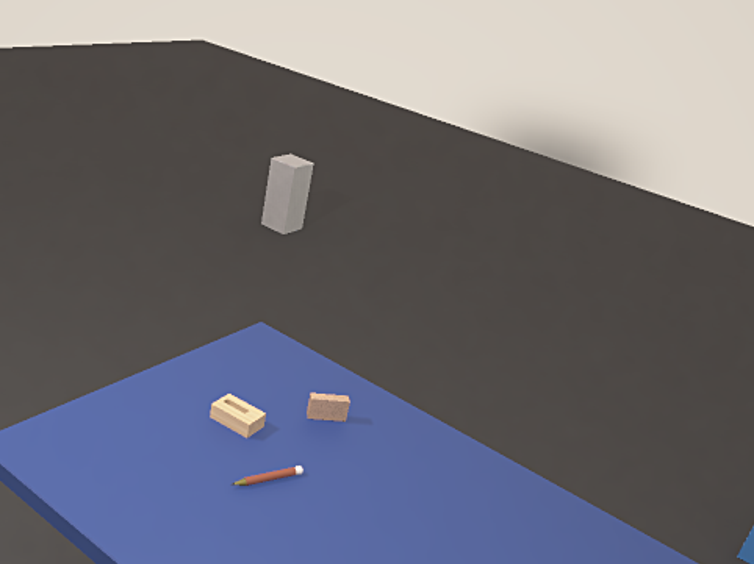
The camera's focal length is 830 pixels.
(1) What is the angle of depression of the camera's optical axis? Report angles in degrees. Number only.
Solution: 24
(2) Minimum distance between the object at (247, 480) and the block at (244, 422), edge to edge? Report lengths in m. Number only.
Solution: 0.082
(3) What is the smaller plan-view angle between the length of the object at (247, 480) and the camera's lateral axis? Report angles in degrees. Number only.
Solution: 33
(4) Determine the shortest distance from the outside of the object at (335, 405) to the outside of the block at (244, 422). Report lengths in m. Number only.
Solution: 0.070
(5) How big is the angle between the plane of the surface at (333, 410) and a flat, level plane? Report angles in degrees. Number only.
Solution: 90
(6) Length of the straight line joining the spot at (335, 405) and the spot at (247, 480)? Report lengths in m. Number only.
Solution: 0.204
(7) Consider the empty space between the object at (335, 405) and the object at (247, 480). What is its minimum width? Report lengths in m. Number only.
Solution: 0.121
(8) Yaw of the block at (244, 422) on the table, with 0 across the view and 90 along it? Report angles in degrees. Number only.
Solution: 30
